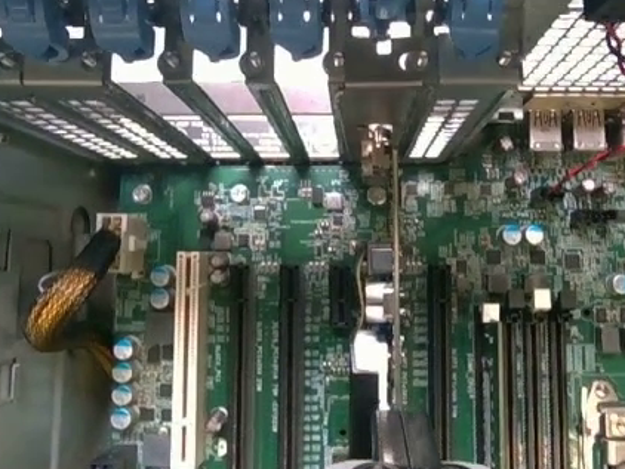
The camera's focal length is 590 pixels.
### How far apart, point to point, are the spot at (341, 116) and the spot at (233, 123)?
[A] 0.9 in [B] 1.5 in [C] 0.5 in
B

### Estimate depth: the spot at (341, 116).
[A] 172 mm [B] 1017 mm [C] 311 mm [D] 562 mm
A

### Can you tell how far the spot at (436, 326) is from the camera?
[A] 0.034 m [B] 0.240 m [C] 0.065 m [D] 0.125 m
B

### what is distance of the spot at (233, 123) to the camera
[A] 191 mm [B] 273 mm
A

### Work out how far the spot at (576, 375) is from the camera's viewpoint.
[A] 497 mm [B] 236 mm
B

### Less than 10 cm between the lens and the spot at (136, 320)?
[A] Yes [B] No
B

